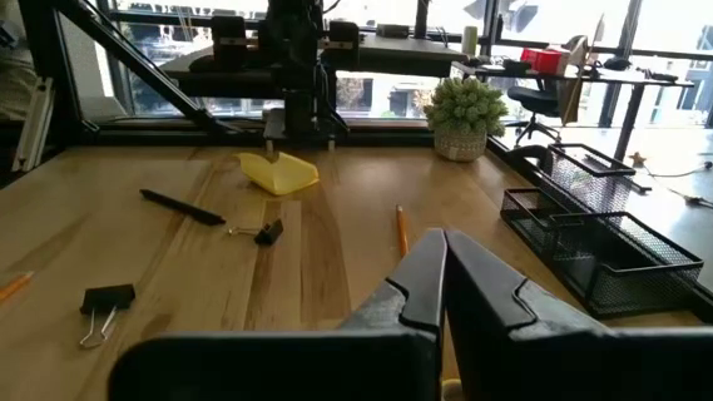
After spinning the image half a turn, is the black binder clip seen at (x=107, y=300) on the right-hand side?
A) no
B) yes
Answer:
B)
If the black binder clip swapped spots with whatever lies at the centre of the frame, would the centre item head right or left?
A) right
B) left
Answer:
B)
